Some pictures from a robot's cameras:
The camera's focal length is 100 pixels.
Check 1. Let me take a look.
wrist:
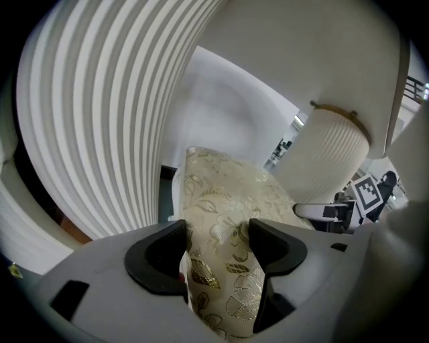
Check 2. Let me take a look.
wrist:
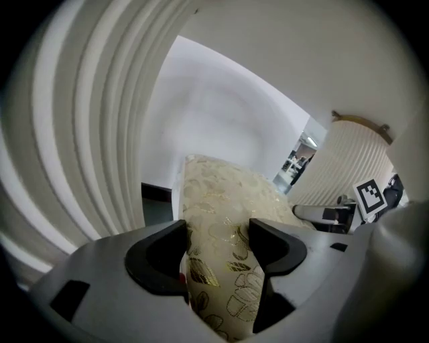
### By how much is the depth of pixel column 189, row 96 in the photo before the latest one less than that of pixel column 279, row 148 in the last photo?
126 mm.

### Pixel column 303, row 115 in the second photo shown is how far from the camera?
438 mm.

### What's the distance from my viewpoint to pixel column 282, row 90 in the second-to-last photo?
334 mm.

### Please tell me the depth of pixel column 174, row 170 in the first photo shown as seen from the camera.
613 mm.

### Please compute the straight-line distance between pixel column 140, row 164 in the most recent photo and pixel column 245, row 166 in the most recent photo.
536 mm.

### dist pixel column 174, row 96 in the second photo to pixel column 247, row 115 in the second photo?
309 mm.

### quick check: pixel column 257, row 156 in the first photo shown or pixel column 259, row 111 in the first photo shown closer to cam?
Pixel column 259, row 111 in the first photo shown.

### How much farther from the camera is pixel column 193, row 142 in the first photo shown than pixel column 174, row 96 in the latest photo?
228 mm.

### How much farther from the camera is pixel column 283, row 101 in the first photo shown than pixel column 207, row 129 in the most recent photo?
65 mm.

